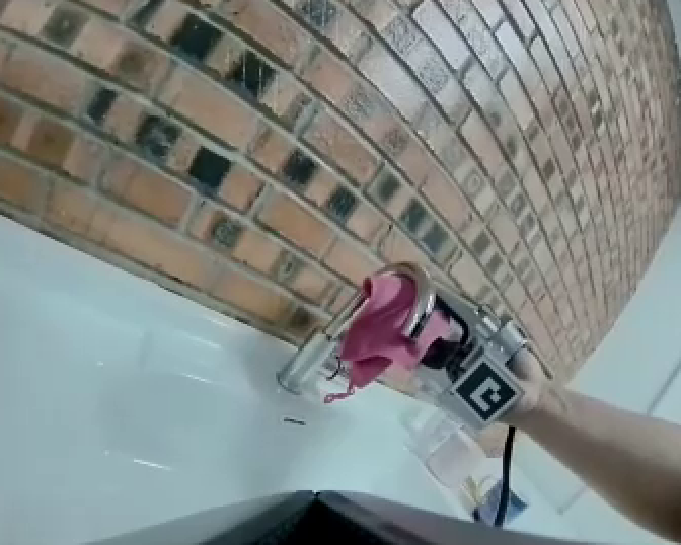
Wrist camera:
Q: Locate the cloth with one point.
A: <377, 323>
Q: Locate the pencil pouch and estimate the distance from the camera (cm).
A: pencil pouch not visible
